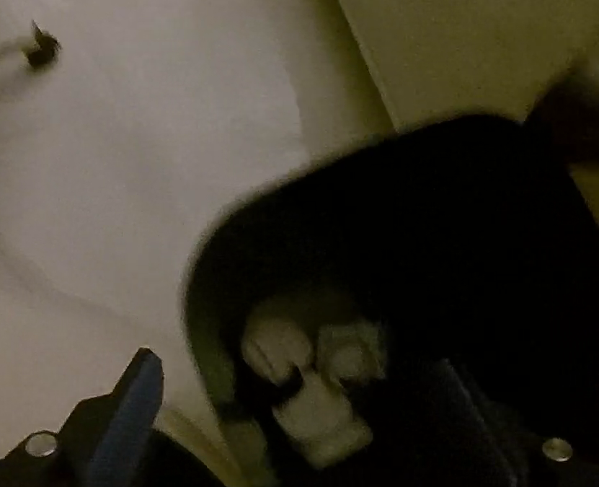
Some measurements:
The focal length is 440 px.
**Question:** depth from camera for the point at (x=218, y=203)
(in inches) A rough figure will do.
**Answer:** Estimated at 19in.

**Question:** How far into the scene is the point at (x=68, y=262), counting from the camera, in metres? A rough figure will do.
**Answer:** About 0.44m from the camera.

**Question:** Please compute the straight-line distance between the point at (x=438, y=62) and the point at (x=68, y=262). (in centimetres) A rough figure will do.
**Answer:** About 42cm, straight-line.

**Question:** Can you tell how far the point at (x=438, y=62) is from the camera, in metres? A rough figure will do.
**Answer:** Roughly 0.31m.

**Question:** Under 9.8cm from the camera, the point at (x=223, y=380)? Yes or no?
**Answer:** no

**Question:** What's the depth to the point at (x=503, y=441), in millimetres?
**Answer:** It's 81mm away.

